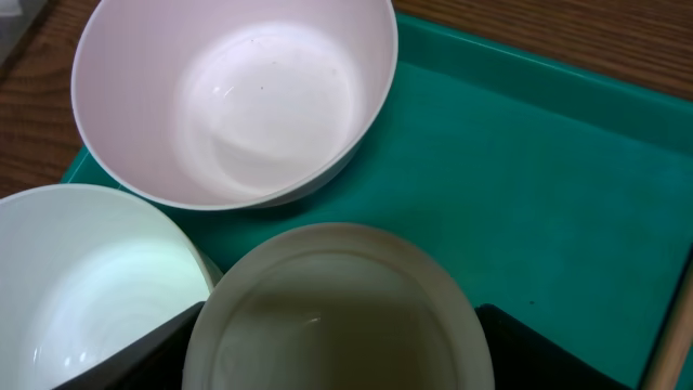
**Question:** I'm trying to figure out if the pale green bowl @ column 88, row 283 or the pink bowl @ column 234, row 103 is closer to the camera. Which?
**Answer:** The pale green bowl is the nearer one.

